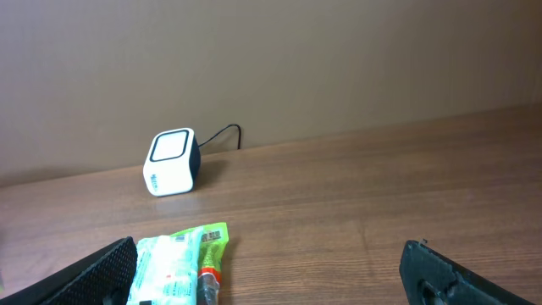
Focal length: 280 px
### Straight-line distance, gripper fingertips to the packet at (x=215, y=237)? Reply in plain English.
The packet at (x=215, y=237) sits 27.1 centimetres from the gripper's fingertips.

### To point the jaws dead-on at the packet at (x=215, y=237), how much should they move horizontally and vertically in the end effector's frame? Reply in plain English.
To center the packet at (x=215, y=237) on the tool axis, the gripper moves 6.8 centimetres to the left and 17.2 centimetres down.

